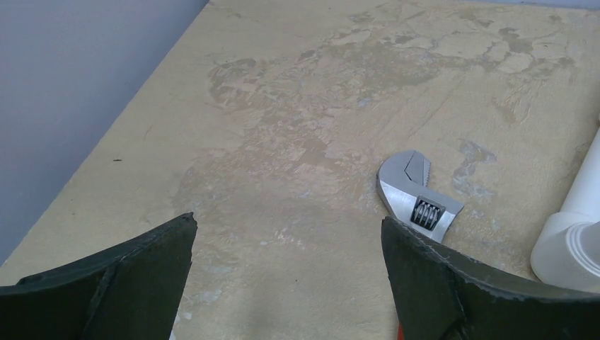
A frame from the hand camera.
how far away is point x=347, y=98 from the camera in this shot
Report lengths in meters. about 0.309 m
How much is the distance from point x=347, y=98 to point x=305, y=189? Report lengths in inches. about 4.4 in
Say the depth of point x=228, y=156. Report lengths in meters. about 0.279 m
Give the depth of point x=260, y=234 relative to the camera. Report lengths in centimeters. about 23.6 cm
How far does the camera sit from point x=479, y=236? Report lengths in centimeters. about 22.3 cm
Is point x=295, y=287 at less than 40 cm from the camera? yes
